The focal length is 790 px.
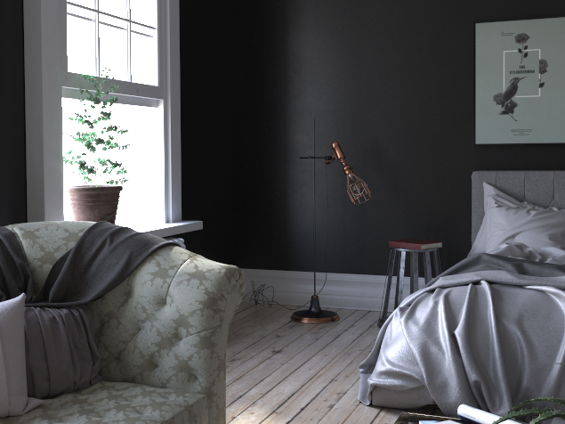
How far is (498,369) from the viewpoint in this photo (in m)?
4.21

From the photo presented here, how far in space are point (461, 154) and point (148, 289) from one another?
4.22m

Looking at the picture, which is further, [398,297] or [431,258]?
[431,258]

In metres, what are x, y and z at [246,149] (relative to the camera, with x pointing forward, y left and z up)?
(7.77, 0.36, 0.62)

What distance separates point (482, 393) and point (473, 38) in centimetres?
372

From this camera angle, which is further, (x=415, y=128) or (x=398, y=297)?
(x=415, y=128)

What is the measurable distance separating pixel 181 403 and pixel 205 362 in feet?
0.79

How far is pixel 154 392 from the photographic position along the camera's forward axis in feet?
11.0

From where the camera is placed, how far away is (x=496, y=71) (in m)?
6.88

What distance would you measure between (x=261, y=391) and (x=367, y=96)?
3.38 metres

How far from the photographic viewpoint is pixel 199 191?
7.14 metres

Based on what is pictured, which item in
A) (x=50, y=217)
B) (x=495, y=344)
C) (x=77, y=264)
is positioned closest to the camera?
(x=77, y=264)

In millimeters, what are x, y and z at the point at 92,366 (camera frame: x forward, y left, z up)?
(3482, 839, -683)

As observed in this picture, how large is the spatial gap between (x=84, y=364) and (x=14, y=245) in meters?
0.64

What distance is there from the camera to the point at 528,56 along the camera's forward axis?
267 inches

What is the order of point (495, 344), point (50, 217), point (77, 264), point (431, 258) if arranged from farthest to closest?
point (431, 258)
point (50, 217)
point (495, 344)
point (77, 264)

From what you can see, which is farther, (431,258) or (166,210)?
(431,258)

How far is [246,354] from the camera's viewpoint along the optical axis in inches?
229

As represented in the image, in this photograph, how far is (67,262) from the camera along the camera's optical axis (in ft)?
11.8

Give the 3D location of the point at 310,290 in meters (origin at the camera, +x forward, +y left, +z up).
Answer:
(7.62, -0.27, -0.75)

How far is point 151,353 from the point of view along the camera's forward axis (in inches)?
140

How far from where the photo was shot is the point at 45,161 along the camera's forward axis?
4.75 m

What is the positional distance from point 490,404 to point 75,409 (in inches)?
85.3
